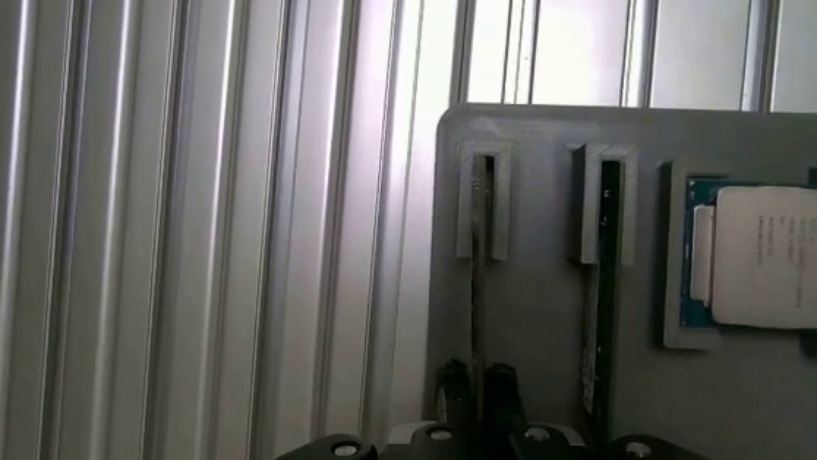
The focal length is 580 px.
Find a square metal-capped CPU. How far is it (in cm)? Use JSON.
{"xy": [775, 252], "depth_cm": 17.2}
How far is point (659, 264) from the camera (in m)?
0.187
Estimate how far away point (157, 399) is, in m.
0.206
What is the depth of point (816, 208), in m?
0.171
